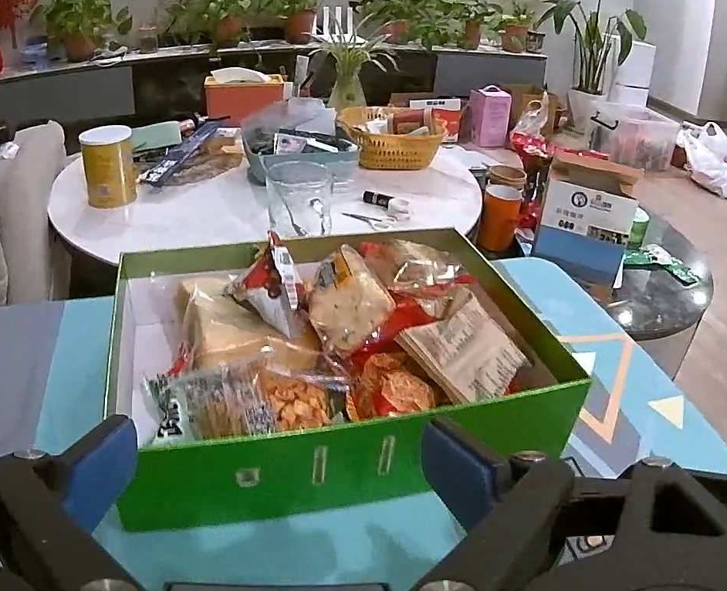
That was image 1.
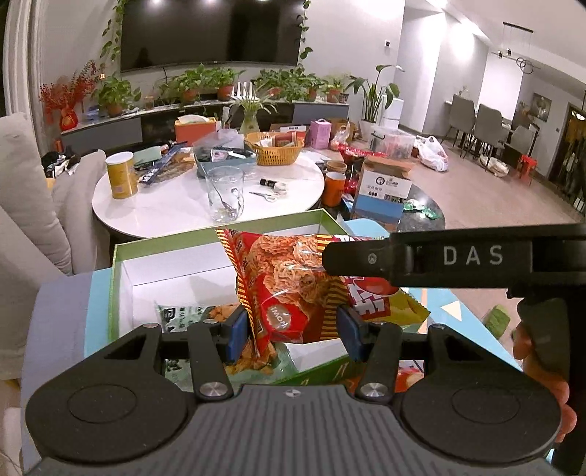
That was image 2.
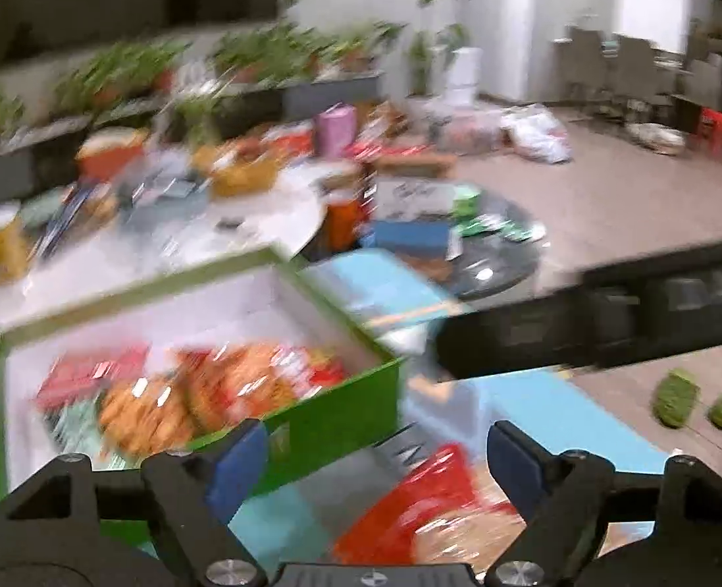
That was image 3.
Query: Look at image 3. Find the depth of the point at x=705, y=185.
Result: approximately 274.2 cm
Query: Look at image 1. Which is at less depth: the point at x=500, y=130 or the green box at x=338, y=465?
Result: the green box at x=338, y=465
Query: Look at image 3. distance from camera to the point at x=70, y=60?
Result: approximately 188.6 cm
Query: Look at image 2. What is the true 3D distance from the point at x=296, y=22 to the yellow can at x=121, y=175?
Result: approximately 236.1 cm
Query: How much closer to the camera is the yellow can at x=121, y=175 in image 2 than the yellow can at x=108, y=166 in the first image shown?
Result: 18.9 cm
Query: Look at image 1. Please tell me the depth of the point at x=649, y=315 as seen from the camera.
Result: approximately 87.7 cm
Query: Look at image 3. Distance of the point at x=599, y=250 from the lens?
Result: approximately 183.2 cm
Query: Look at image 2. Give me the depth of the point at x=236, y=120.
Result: approximately 107.8 cm
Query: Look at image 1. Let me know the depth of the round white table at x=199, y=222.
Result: approximately 83.1 cm
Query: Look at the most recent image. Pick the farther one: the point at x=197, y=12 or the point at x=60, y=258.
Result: the point at x=197, y=12
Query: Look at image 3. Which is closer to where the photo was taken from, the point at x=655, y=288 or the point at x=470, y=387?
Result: the point at x=655, y=288
